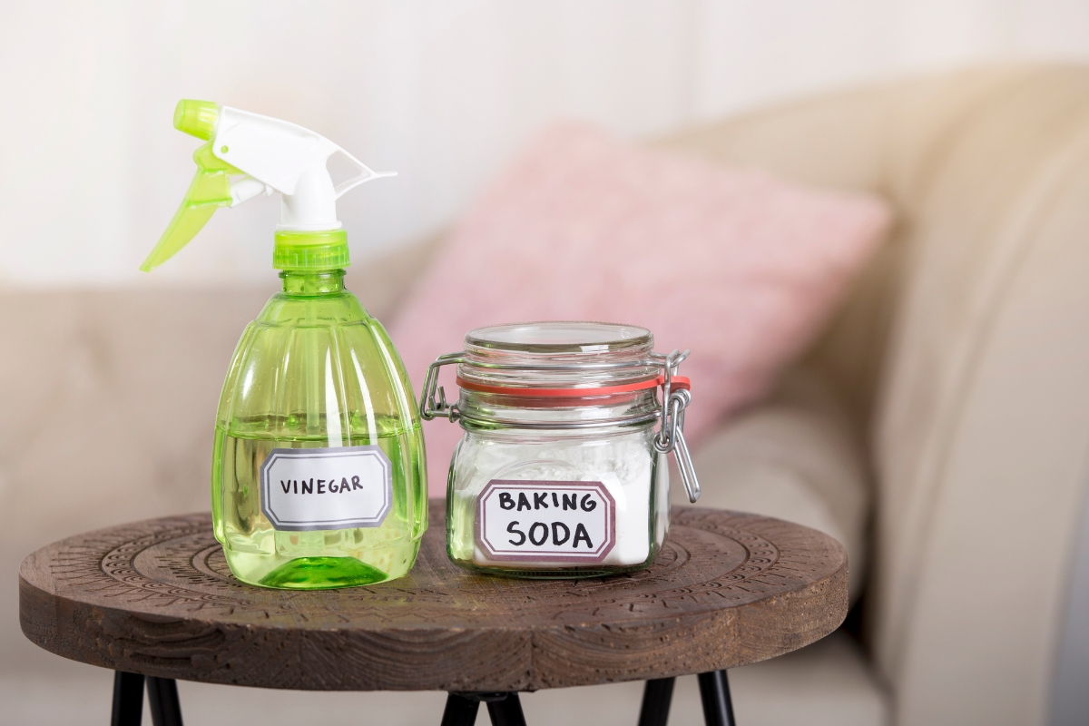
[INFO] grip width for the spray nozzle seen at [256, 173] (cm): 8.7
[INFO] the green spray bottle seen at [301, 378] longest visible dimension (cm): 20.8
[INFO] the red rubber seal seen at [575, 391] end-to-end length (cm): 10.2
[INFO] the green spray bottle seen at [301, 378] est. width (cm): 7.7
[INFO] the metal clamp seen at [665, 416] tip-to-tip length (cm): 11.8
